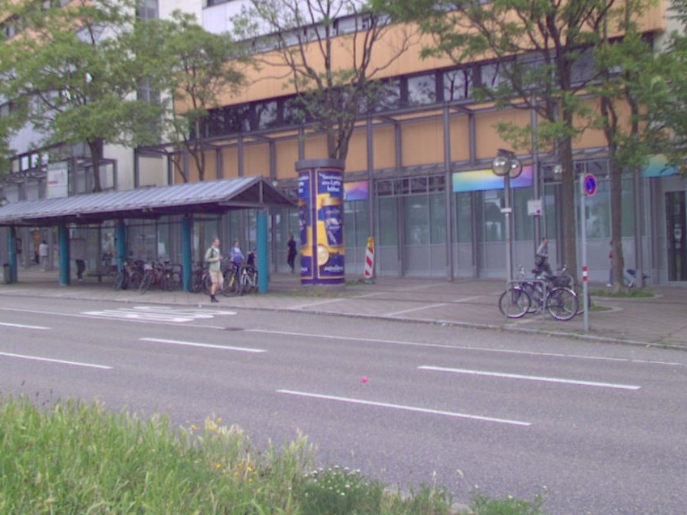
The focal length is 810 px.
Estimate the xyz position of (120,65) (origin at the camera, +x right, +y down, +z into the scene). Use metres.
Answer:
(-9.57, -8.02, 34.07)

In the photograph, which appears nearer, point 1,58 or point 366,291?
point 366,291

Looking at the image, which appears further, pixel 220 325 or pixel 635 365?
pixel 220 325

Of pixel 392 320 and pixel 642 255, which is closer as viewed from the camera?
pixel 392 320

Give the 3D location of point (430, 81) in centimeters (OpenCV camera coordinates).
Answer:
(384, -764, 3587)

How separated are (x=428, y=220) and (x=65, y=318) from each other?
16402 mm

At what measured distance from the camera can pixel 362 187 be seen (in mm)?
31889

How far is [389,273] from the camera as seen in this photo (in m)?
34.1

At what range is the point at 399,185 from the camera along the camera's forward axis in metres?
33.4

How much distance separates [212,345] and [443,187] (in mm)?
19452

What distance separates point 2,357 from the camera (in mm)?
12010

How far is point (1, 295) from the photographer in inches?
1145

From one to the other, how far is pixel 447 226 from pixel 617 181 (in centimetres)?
722

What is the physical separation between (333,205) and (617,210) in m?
10.8

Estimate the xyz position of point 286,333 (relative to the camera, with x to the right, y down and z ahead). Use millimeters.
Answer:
(-1235, 1568, 17216)

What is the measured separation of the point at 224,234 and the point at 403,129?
427 inches

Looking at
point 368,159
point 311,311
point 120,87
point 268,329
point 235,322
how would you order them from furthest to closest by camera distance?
point 120,87, point 368,159, point 311,311, point 235,322, point 268,329

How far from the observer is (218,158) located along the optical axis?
38914 mm

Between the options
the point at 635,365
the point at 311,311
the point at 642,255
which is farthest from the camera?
the point at 642,255

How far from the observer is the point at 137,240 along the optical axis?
3889 centimetres

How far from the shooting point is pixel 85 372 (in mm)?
10500

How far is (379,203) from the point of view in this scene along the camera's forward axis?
113 ft

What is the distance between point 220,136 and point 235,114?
141 centimetres
